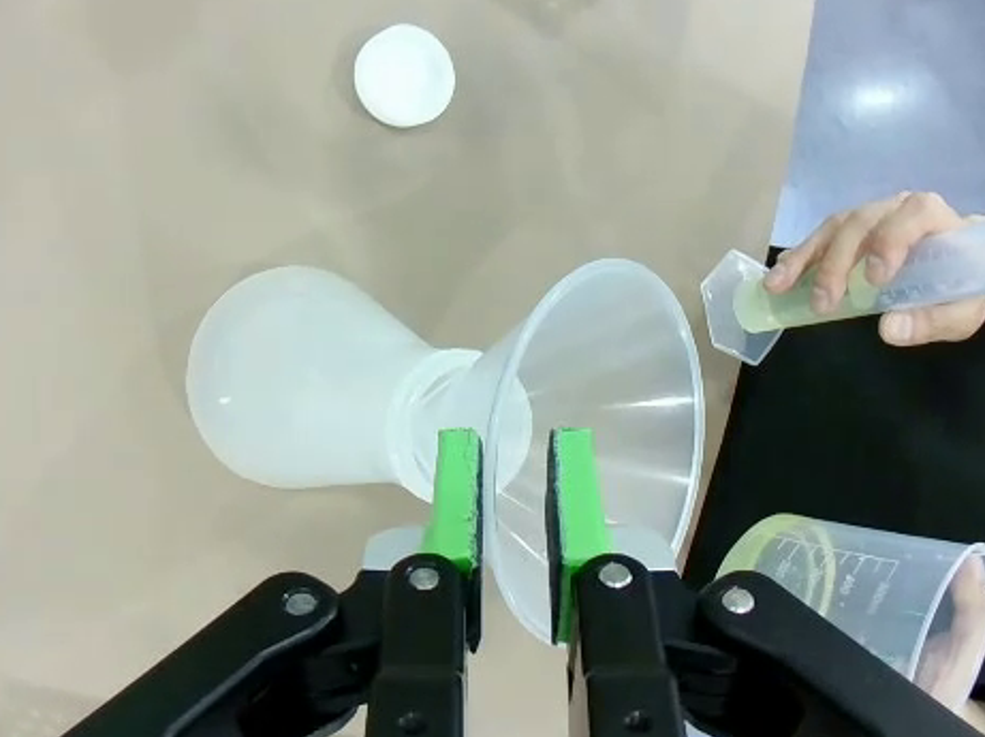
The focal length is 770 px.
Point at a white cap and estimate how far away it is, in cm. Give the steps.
Position in the image: (402, 75)
Edge pixels: (404, 24), (404, 127)
Span in the image = 127 − 24 = 103 px
Actual span ≈ 5.5 cm
Distance from the camera = focal length × actual span / span in the image = 770 × 5.5 / 103 = 41.1 cm
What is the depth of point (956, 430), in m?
0.408
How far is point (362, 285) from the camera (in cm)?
38.5
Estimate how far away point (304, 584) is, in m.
0.104
